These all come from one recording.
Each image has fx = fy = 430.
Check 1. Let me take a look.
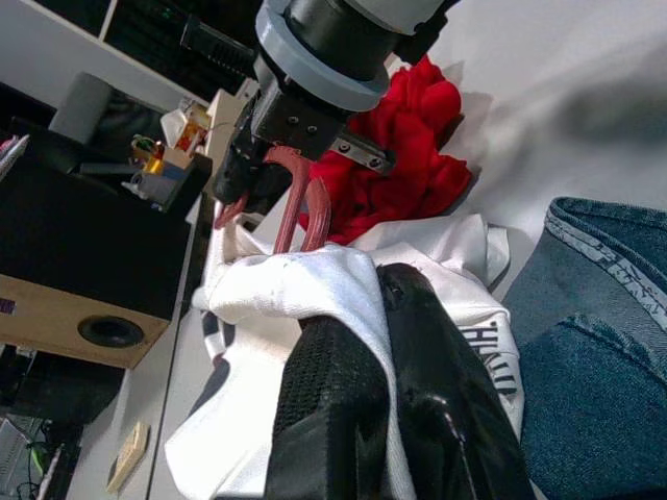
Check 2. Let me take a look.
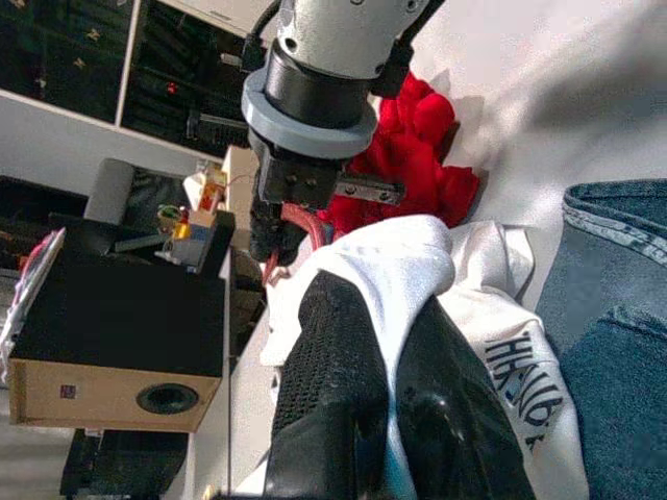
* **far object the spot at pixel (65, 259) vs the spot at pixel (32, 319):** the spot at pixel (65, 259)
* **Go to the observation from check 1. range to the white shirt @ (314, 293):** 2.8 inches
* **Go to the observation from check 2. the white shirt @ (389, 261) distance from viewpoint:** 3.1 inches
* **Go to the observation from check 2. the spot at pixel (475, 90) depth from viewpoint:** 12.5 inches
